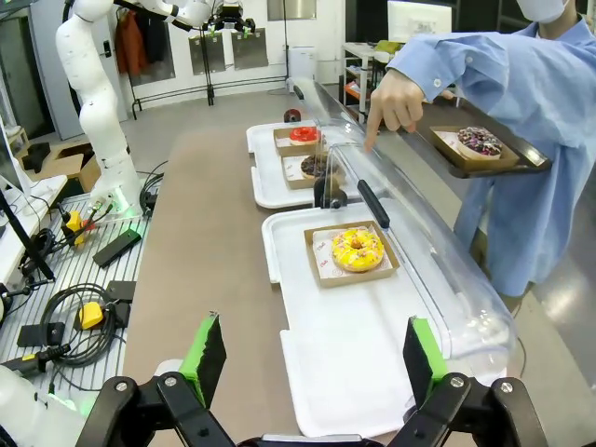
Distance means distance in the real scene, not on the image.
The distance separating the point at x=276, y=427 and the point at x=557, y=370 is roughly 1.492 m.
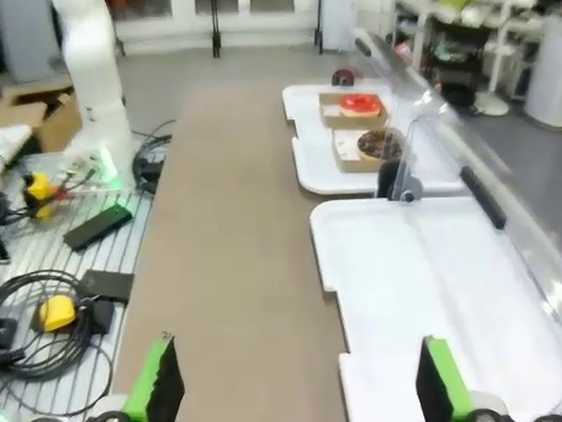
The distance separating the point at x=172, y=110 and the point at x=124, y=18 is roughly 1.622 m.
